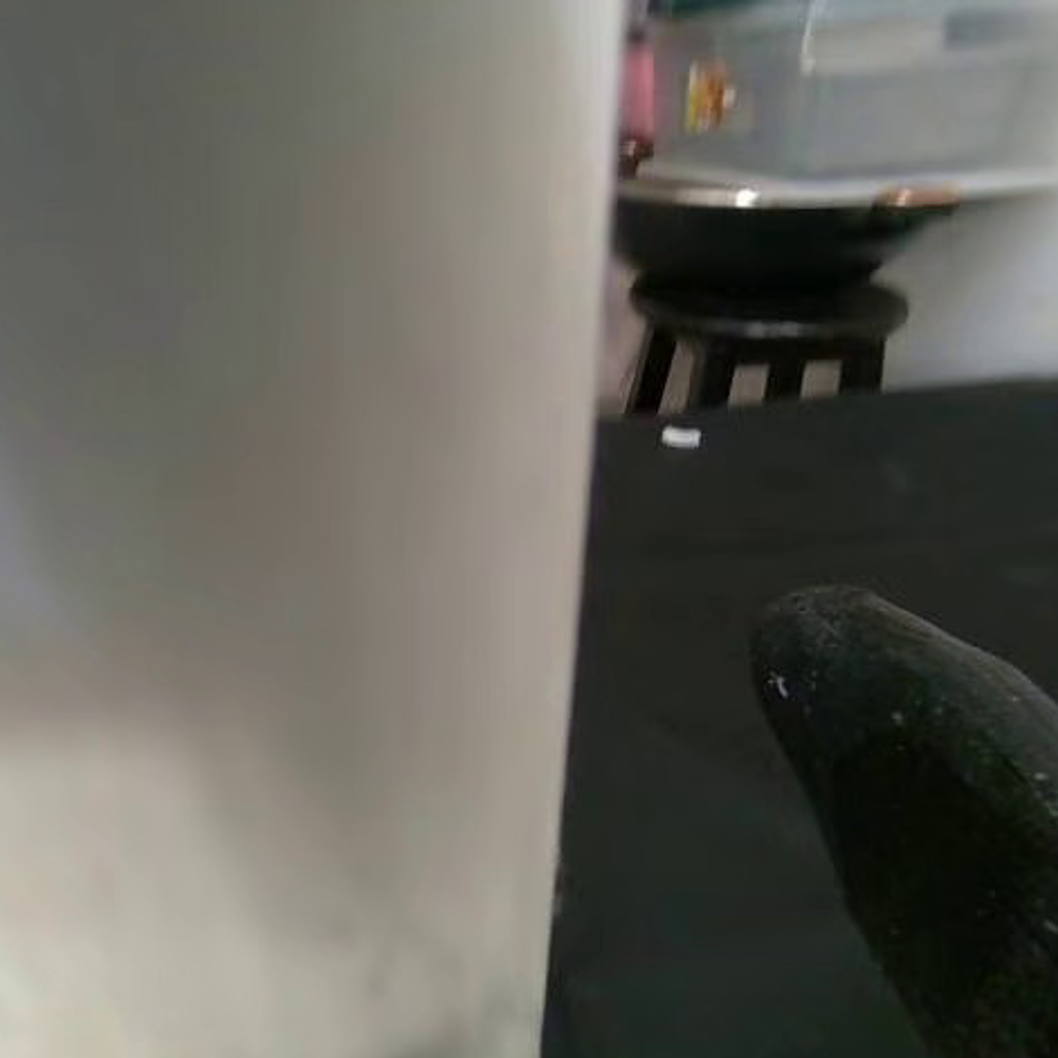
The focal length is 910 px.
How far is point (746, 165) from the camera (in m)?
0.771
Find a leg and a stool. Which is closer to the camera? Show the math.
Leg: at (659, 347), depth: about 91.1 cm
Stool: at (785, 331), depth: about 80.2 cm
Comparison: 80.2 < 91.1
Closer to the camera: stool
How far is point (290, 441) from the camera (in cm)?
4.2
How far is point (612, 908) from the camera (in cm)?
26.7
